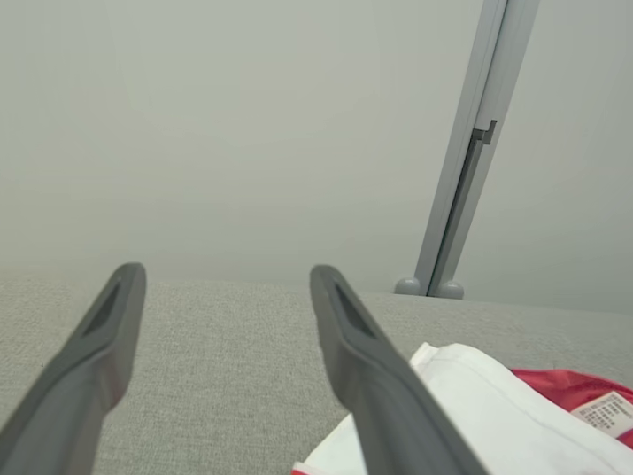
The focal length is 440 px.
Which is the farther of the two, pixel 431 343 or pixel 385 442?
pixel 431 343

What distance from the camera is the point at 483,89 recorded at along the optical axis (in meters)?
0.663

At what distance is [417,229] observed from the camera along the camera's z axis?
0.736m

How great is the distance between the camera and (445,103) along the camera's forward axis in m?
0.659

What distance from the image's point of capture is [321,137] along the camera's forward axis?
663 mm

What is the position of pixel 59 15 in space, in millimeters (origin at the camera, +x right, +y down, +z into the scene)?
(-359, -316, 567)

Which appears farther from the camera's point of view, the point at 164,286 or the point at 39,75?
the point at 39,75

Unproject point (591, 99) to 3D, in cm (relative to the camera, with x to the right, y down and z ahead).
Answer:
(37.7, -19.0, 67.0)

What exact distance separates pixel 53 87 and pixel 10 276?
34.4cm

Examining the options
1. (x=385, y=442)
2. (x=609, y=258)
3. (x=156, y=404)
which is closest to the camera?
(x=385, y=442)

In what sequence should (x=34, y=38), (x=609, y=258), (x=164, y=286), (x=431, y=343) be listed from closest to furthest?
(x=431, y=343)
(x=164, y=286)
(x=34, y=38)
(x=609, y=258)

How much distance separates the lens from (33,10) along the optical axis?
56.0 cm

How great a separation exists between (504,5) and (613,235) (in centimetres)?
39.8

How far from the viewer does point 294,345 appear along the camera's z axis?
34.1 cm

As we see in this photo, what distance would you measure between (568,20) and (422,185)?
27.5 centimetres

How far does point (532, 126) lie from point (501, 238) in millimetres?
177

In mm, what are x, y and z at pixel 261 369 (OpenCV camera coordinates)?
(-39, 95, 307)

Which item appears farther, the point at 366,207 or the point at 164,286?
the point at 366,207

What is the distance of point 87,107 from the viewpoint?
621 mm

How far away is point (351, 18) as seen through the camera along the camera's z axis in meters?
0.602

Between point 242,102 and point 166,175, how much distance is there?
0.165 meters

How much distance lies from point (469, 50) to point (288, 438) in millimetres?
573

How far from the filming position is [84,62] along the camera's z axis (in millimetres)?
595
